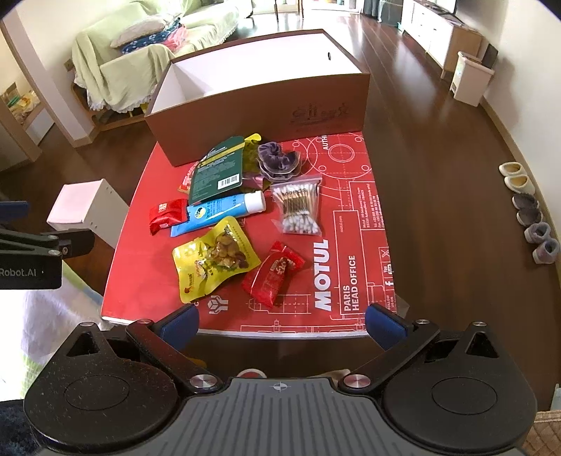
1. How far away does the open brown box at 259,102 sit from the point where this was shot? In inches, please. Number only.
13.3
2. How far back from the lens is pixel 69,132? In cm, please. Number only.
150.0
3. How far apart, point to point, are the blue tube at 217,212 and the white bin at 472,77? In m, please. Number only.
2.139
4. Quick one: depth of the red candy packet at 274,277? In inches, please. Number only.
11.2
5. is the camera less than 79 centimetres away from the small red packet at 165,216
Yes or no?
Yes
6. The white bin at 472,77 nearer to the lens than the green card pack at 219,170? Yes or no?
No
